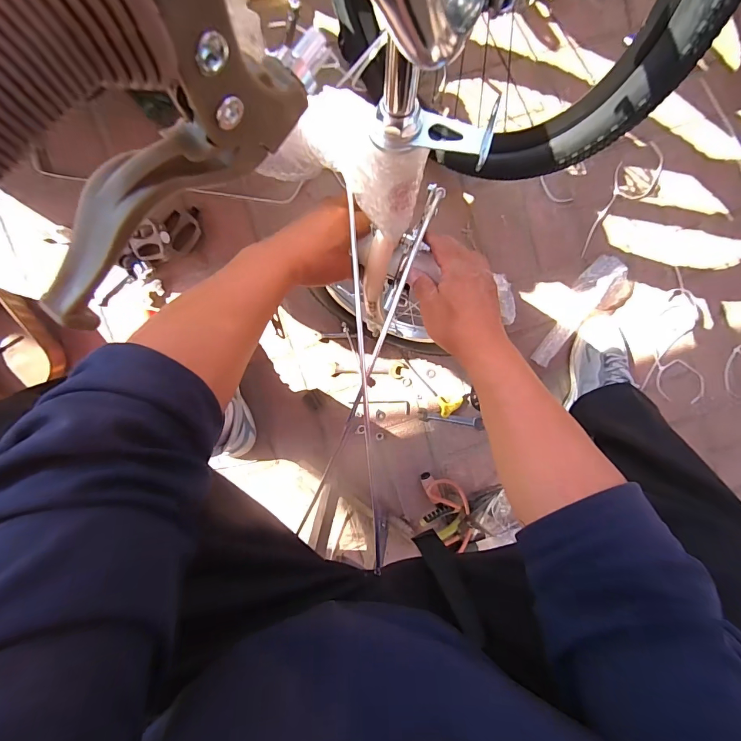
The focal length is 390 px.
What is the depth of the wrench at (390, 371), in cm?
76.6
